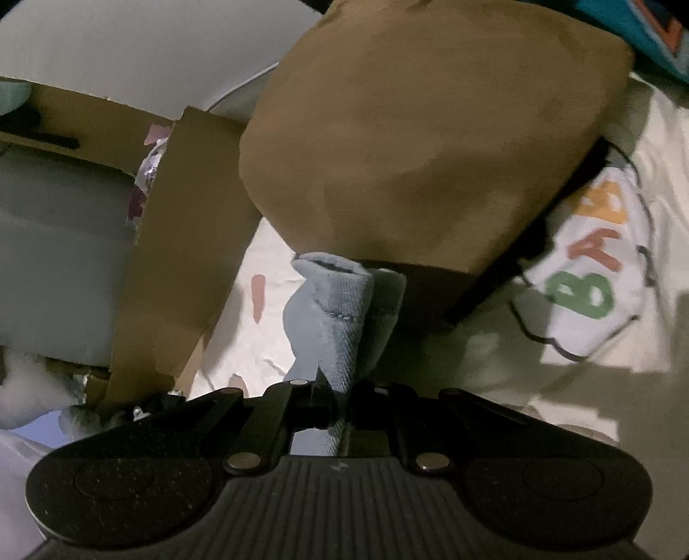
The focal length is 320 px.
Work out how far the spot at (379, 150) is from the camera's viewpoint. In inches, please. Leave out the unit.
7.6
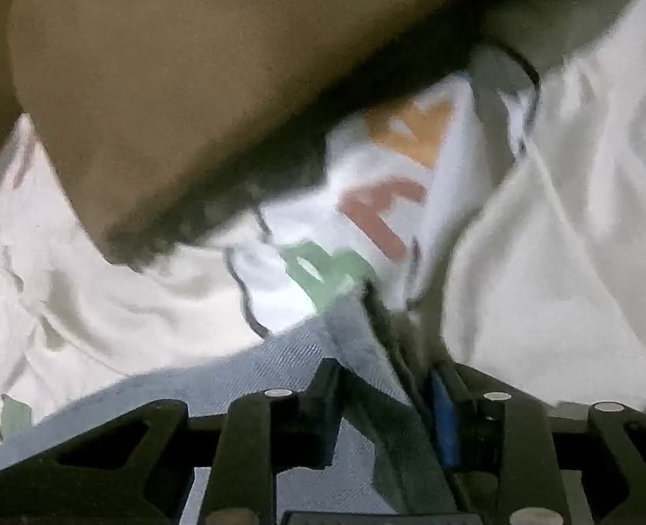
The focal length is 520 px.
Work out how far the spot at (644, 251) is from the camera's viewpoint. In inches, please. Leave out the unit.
5.2
